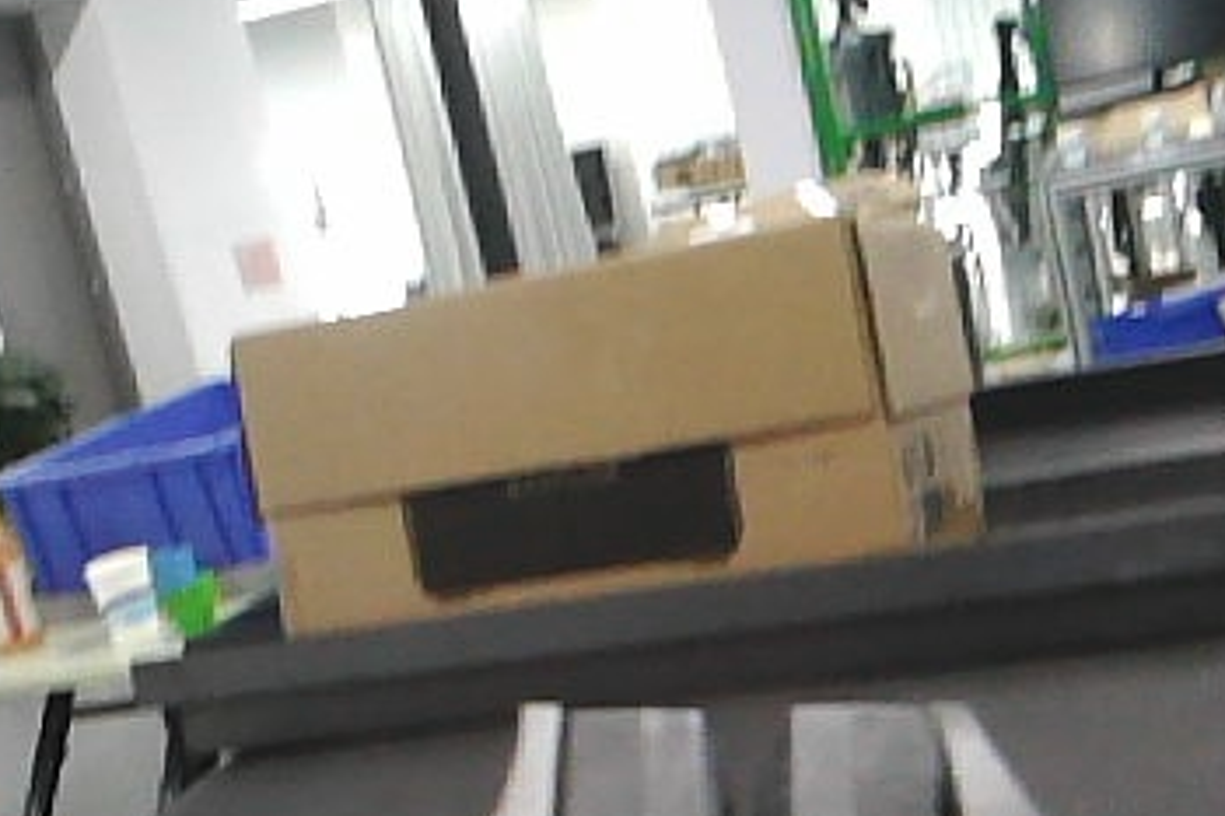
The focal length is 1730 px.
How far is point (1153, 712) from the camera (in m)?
0.955
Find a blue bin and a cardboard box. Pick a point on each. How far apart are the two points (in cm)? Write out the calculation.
Blue bin: at (159, 474), depth ≈ 189.0 cm
Cardboard box: at (750, 400), depth ≈ 112.3 cm
Difference in the image plane ≈ 64.9 cm
Depth difference = 189.0 - 112.3 = 76.7 cm
Straight-line distance = sqrt(difference in the image plane^2 + depth difference^2) = sqrt(64.9^2 + 76.7^2) = 100.5 cm
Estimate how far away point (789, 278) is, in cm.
110.4
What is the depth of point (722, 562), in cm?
114.8
